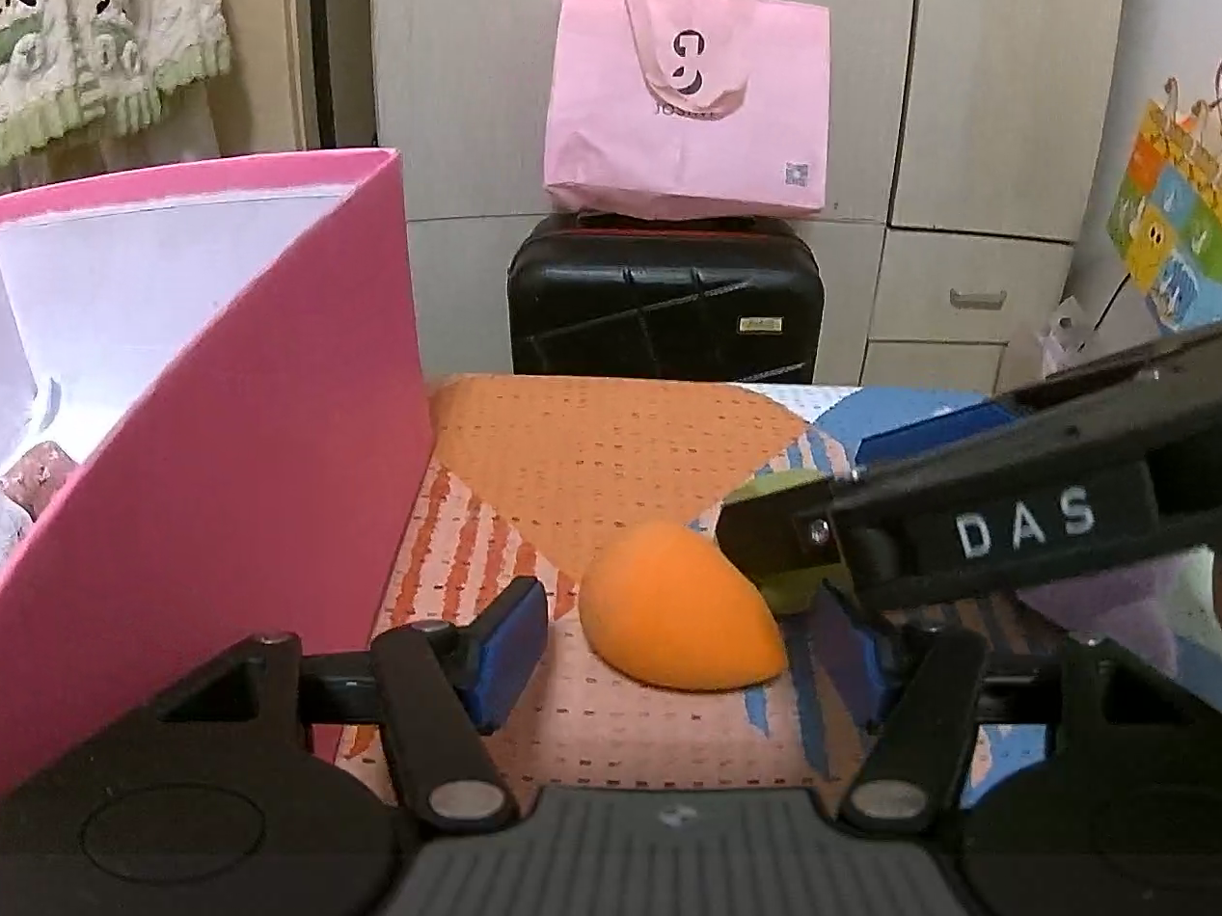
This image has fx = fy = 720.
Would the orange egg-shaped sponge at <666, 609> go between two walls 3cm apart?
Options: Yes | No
No
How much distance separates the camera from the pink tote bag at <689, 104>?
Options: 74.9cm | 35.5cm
74.9cm
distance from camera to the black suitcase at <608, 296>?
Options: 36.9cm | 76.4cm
76.4cm
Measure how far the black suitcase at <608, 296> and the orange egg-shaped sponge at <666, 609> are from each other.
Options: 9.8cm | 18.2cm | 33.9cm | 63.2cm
63.2cm
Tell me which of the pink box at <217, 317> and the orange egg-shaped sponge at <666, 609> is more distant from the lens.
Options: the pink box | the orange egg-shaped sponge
the orange egg-shaped sponge
